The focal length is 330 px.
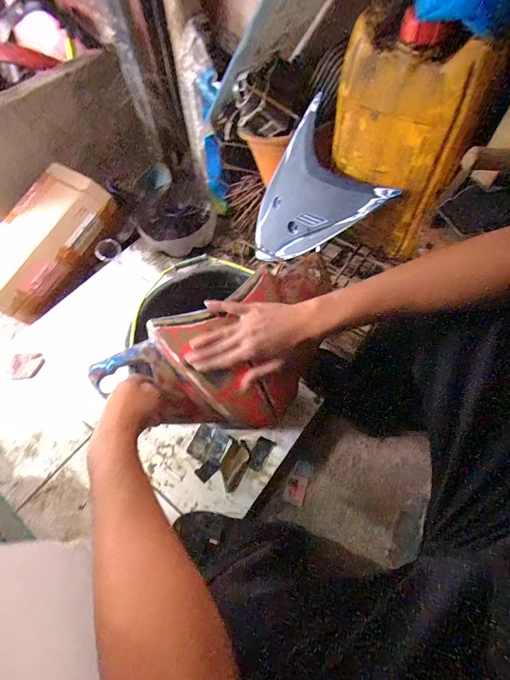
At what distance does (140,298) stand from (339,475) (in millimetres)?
748

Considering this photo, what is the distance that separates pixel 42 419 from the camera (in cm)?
84.4

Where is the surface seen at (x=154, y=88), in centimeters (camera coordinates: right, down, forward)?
(-30.5, -76.7, 101.7)

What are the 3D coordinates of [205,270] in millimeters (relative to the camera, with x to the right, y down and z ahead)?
(-108, -152, 730)

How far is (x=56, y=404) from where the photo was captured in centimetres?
85.6

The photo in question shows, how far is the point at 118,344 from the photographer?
3.032ft

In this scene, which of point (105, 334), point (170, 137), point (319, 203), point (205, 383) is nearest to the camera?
point (205, 383)

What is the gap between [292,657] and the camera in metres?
0.51

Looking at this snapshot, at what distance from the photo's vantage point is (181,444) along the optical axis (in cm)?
79.3

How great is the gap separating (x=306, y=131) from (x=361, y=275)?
350 mm

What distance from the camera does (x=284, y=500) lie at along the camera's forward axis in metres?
0.74

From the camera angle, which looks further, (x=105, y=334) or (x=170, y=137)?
(x=170, y=137)

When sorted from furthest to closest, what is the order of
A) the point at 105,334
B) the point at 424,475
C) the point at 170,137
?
the point at 170,137
the point at 105,334
the point at 424,475

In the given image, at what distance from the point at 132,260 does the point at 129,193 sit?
30.6cm

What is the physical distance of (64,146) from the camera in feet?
3.75

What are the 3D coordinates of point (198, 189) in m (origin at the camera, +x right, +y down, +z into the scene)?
(-0.183, -0.488, 1.076)

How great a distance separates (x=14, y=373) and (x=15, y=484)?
0.964 ft

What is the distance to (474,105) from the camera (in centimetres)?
48.6

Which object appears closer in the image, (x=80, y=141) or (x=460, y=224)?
(x=460, y=224)

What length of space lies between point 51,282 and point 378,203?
3.001 feet

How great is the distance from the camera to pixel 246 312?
0.46m

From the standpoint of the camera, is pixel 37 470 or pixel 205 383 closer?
pixel 205 383

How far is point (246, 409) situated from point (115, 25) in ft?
3.53
